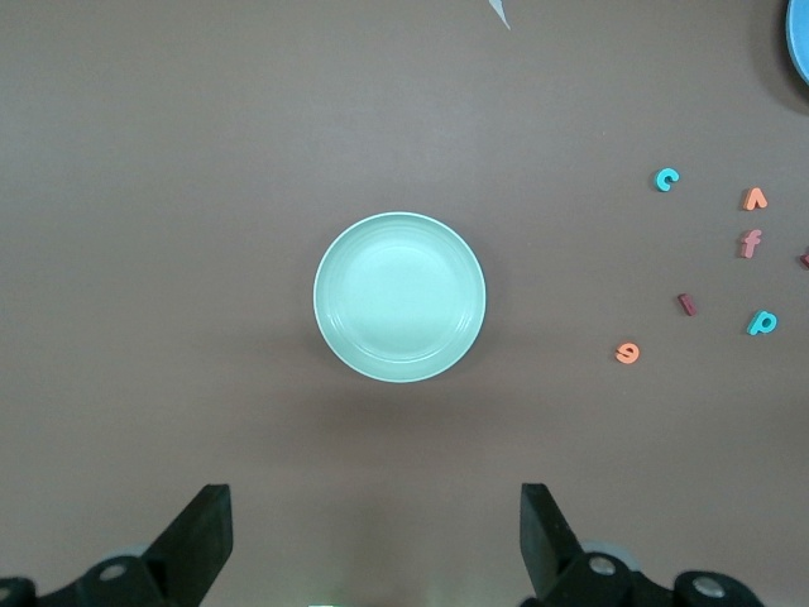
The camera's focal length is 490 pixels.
How wide must the gripper open to fit around the green plate, in inches?
7.7
I'd like the distance from the camera to the green plate. I need it in inches.
22.7
